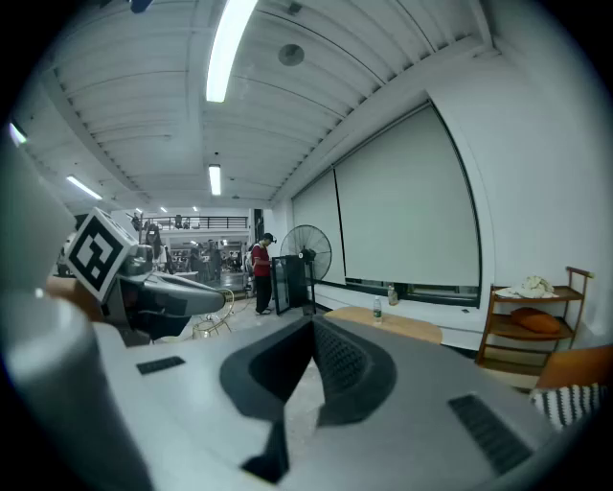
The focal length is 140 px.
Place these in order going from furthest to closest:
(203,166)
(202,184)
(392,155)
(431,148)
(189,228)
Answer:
(189,228) > (202,184) > (203,166) > (392,155) > (431,148)

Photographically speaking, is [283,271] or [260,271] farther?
[283,271]

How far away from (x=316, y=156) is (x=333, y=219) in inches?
48.00

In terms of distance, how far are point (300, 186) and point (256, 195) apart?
1.719m

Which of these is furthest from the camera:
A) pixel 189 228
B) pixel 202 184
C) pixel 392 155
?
pixel 189 228

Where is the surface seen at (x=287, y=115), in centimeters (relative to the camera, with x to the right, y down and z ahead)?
(-32.2, -183.6, 163.4)

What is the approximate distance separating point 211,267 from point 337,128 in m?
4.847

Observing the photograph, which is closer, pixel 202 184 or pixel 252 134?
pixel 252 134

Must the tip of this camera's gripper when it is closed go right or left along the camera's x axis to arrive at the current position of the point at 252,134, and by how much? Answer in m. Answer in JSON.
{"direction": "left", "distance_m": 0.919}

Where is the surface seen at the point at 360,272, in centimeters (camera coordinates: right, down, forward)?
(74.0, 40.5, 206.4)

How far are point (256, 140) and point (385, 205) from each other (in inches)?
89.46

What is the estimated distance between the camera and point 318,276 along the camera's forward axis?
1.788m

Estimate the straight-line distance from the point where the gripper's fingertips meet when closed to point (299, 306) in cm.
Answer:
305.0

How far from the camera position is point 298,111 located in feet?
5.215

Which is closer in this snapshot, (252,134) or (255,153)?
(252,134)

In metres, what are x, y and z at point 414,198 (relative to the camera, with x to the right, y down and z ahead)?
(1.138, -0.522, 1.355)

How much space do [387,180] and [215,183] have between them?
310.1 centimetres

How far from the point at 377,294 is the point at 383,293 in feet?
0.299

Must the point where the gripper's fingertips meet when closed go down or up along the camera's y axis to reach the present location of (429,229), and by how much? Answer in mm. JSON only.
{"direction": "up", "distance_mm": 216}

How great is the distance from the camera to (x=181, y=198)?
3.210 m

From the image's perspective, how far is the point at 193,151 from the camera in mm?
1816

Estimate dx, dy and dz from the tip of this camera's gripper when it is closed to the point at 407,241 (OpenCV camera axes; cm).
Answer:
(110.3, -10.2, 135.8)

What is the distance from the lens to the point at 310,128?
1949 mm

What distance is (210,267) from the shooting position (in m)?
4.025

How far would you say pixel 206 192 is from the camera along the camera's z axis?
344.3 centimetres

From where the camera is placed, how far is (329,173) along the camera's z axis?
2.575 meters

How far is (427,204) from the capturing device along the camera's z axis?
48.80 inches
